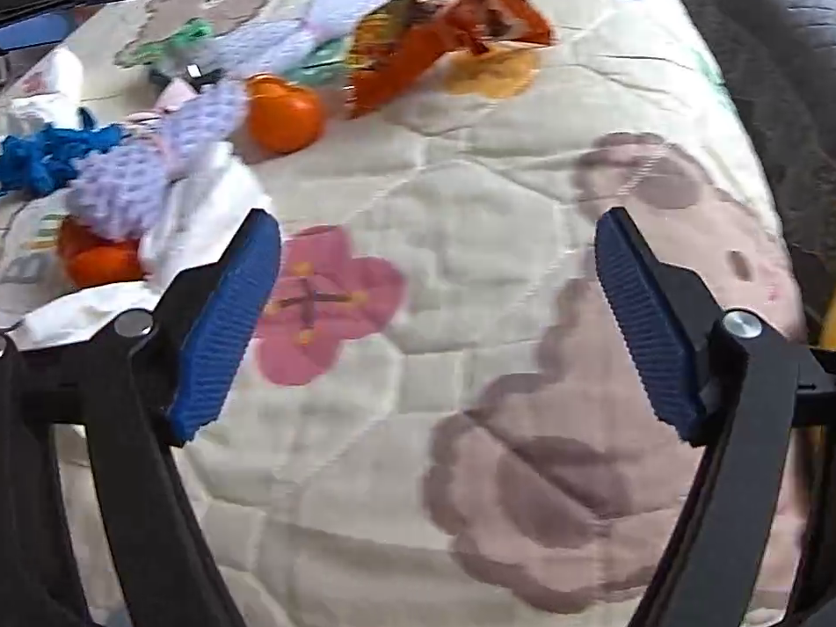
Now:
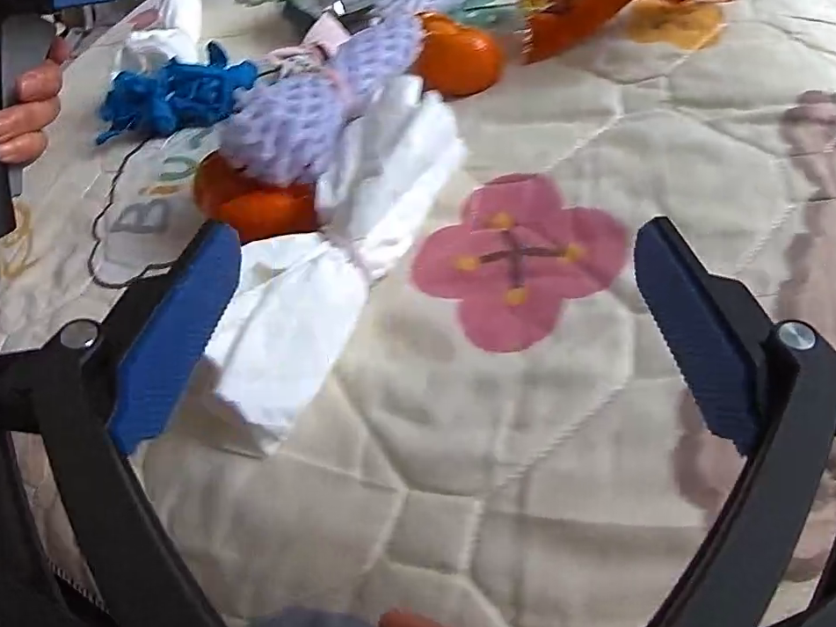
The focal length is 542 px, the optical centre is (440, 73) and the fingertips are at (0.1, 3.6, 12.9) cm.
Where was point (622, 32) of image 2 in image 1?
[439, 84]
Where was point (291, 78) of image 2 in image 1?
[121, 147]
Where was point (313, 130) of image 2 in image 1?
[137, 192]
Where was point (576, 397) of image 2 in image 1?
[344, 427]
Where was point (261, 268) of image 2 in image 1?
[90, 310]
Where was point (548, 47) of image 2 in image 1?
[369, 102]
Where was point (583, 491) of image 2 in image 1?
[344, 509]
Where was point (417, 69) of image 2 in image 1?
[242, 131]
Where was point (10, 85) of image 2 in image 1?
out of view
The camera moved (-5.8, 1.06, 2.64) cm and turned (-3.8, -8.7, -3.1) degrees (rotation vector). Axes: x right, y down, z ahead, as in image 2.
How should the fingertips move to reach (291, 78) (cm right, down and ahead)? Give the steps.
Same point in image 1: (121, 147)
Lens distortion: too large to triangulate
Depth by eye: about 23.8 cm
Right of the camera: about -6.7 cm
Down from the camera: about 0.2 cm
Offset = (right, down, depth) - fingertips = (-6.7, 0.2, 23.8) - (0.1, 3.6, 12.9) = (-6.8, -3.4, 10.9) cm
Between the fingers? no
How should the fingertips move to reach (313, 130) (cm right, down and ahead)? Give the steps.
Same point in image 1: (137, 192)
Lens distortion: too large to triangulate
Depth by eye: about 22.0 cm
Right of the camera: about -5.3 cm
Down from the camera: about 2.4 cm
Offset = (right, down, depth) - fingertips = (-5.3, 2.4, 22.0) - (0.1, 3.6, 12.9) = (-5.4, -1.2, 9.1) cm
Between the fingers? no
